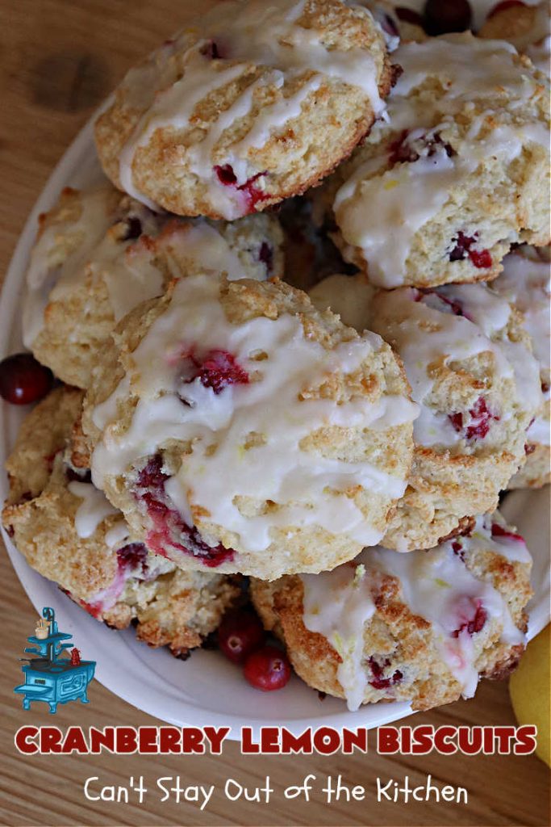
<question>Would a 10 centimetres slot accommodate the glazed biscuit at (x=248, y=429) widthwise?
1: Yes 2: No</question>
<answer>1</answer>
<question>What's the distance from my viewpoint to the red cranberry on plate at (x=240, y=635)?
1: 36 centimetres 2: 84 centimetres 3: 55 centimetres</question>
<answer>1</answer>
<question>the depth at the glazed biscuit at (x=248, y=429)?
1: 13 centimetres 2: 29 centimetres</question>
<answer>2</answer>
